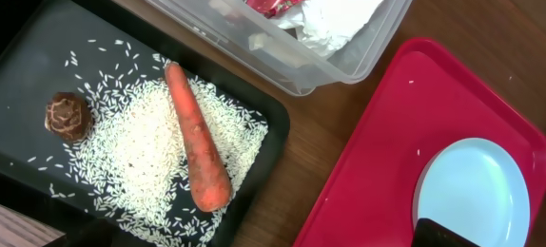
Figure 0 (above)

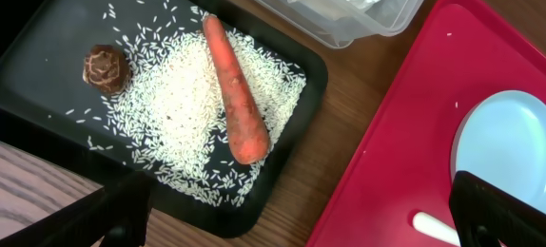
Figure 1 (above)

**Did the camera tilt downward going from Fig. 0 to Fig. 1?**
Yes

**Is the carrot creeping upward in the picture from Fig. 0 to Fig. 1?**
Yes

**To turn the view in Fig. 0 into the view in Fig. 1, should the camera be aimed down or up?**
Down

